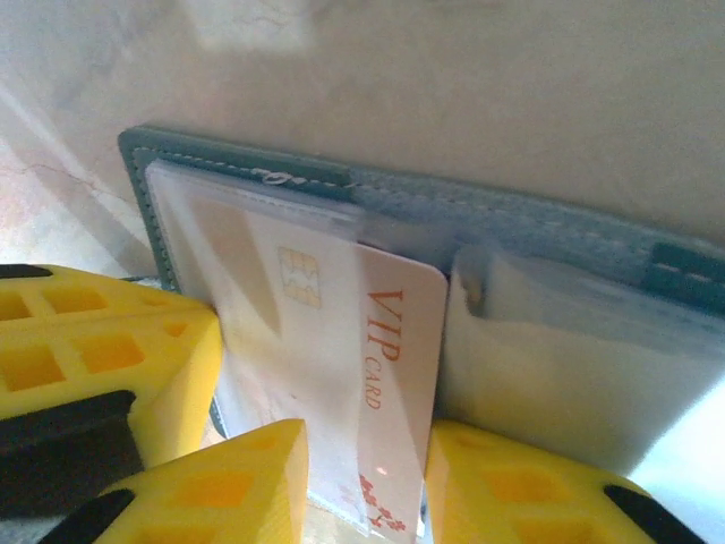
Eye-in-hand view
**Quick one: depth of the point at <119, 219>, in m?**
Maybe 0.118 metres.

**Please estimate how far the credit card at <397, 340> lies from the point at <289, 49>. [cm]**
Just about 4.9 centimetres.

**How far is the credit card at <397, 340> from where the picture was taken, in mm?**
The depth is 75 millimetres.

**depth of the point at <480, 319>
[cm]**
6.7 centimetres.

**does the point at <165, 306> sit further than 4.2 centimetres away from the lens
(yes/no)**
yes

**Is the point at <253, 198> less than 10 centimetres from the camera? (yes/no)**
yes

